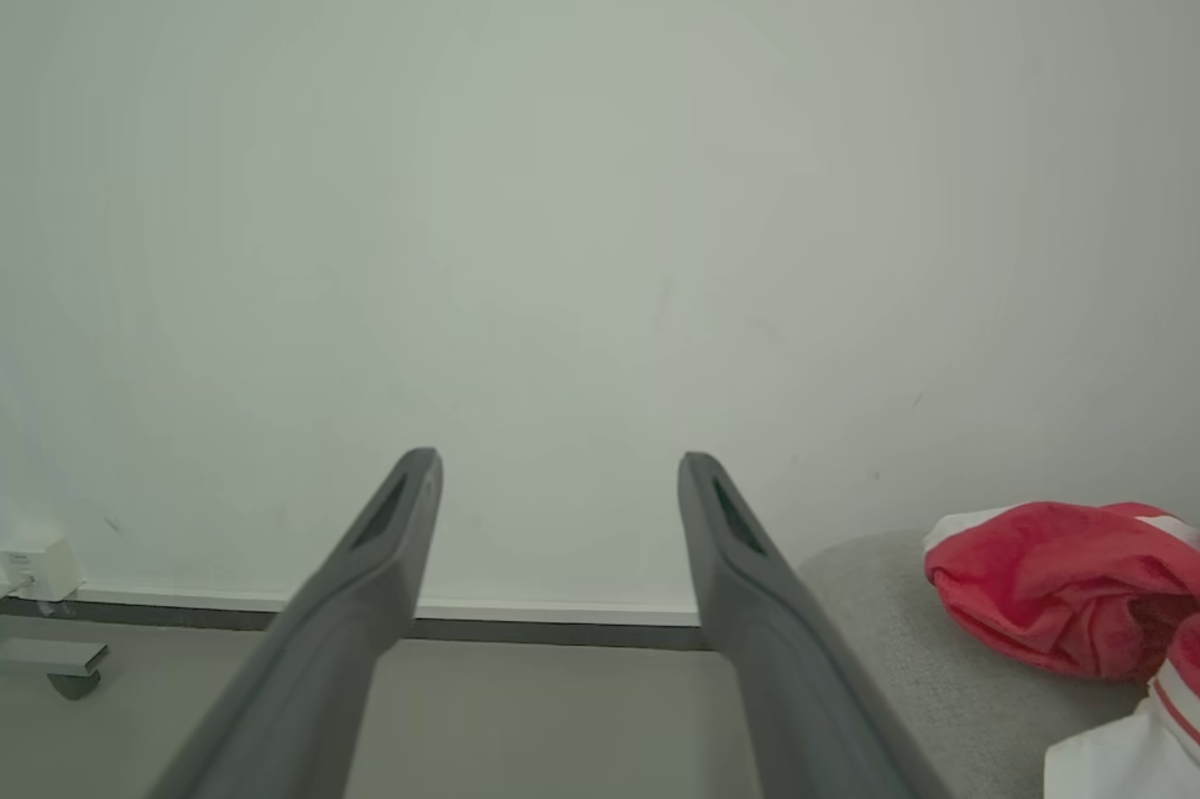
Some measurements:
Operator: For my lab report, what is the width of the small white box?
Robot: 9.6cm
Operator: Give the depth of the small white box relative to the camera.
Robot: 85.9cm
